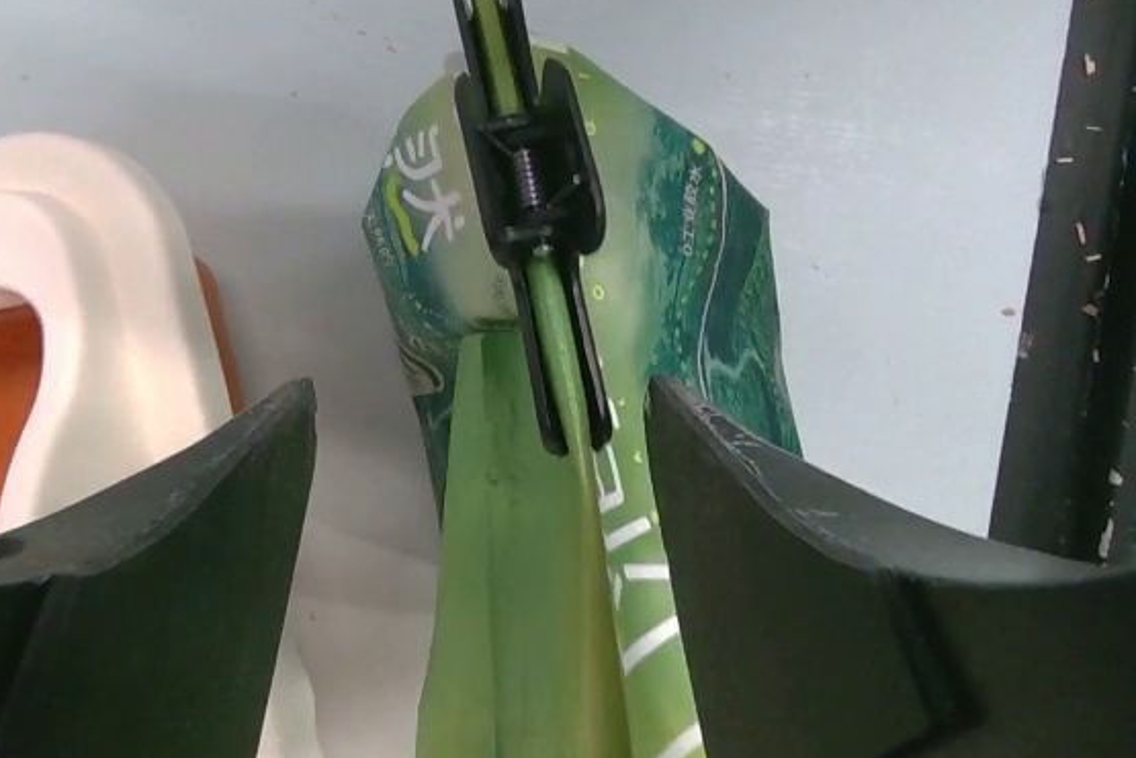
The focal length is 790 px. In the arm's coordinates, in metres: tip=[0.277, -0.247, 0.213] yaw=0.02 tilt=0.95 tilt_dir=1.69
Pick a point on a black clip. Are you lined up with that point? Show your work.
Black clip: at (525, 128)
Going straight down, the gripper lands at: (562, 352)
Gap right in the image: about 0.008 m (measured parallel to the ground, though from here the point appears left of the landing spot)
Gap up in the image: about 0.048 m
Image right, in the arm's axes = (cos(yaw), sin(yaw)) = (cos(0.02), sin(0.02)) = (1.000, 0.020)
Image up, in the arm's axes = (-sin(yaw), cos(yaw)) = (-0.020, 1.000)
Move = gap right * image right + gap up * image up = 0.008 * (1.000, 0.020) + 0.048 * (-0.020, 1.000) = (0.007, 0.048) m
Goal = tip + move = (0.277, -0.247) + (0.007, 0.048) = (0.284, -0.199) m
Distance to move = sqrt(0.007^2 + 0.048^2) = 0.049 m
Lined up (within 0.02 m)? 0.049 >= 0.02, so no
